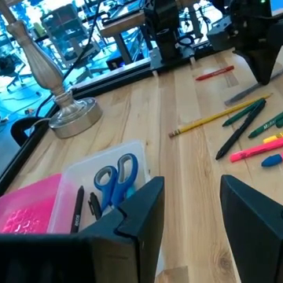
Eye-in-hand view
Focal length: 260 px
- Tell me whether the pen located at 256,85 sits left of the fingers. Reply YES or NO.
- NO
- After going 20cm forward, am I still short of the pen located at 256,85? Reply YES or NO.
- YES
